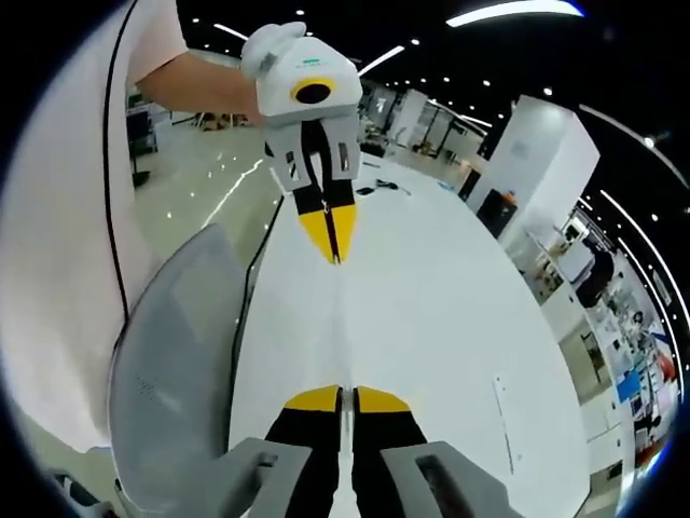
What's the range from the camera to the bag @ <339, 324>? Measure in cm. 44.9
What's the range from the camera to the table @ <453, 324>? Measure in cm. 54.7
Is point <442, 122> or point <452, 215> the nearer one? point <452, 215>
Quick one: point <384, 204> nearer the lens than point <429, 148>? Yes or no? yes
